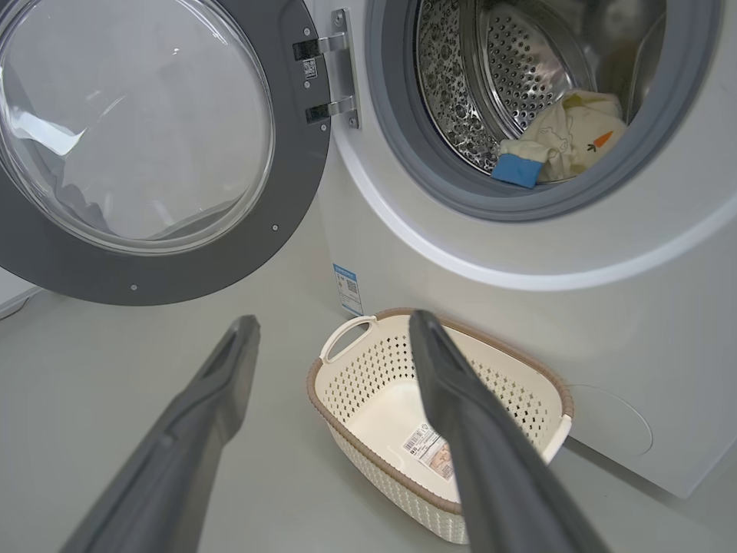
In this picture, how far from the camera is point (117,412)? Around 633 mm
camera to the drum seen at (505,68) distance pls Around 608 mm
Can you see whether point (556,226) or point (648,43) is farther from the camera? Point (648,43)
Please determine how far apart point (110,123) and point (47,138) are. Around 60 mm
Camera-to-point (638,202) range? Around 332 mm
